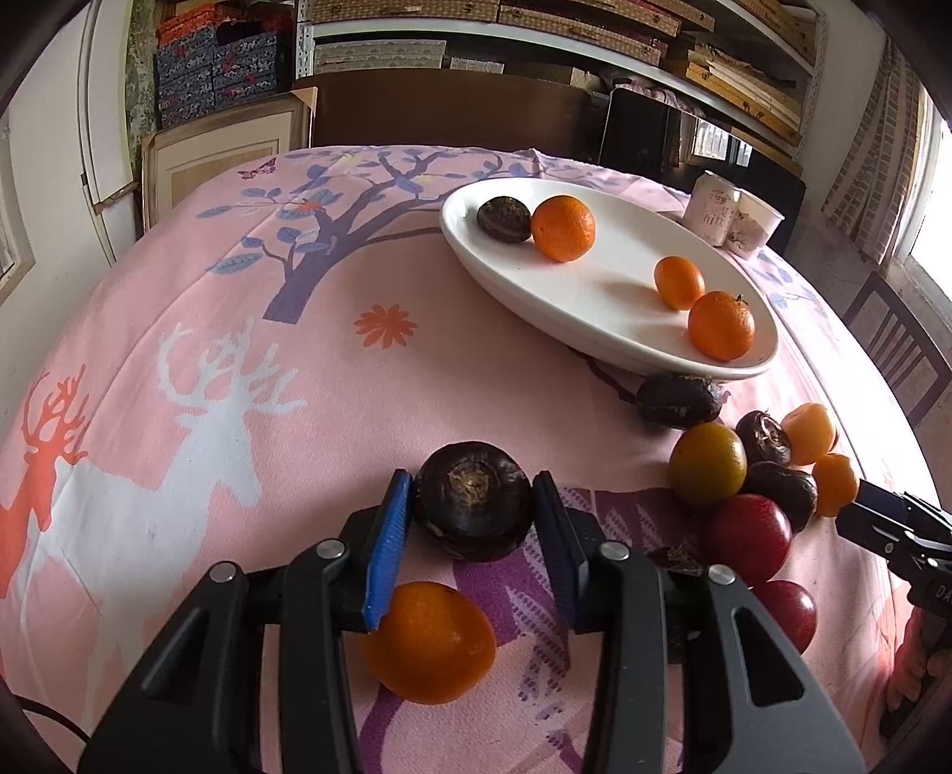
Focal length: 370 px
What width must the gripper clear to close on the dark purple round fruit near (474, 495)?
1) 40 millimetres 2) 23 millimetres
1)
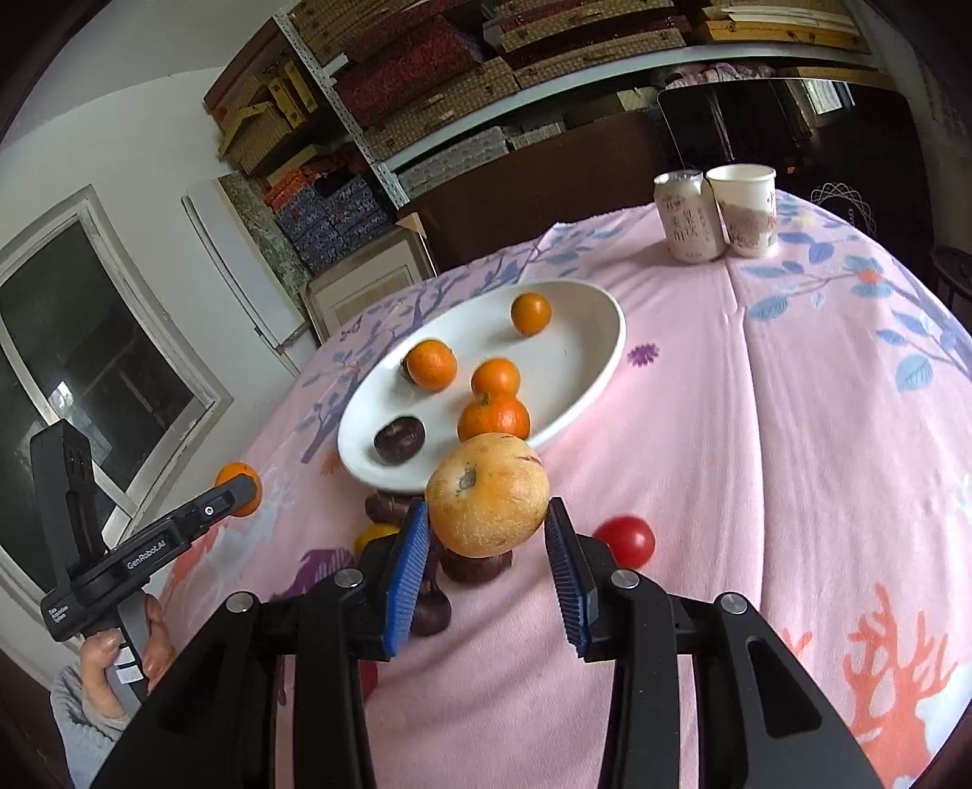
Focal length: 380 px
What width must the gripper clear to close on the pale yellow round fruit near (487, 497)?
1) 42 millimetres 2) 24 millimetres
1)
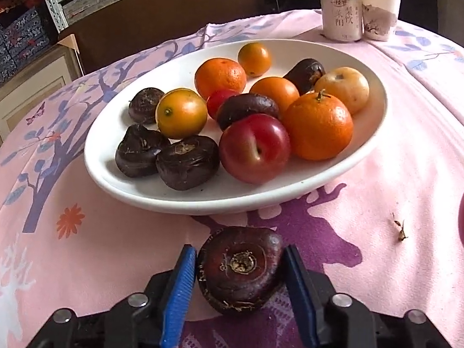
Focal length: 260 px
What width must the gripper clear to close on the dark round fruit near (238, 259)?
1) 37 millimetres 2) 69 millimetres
1)
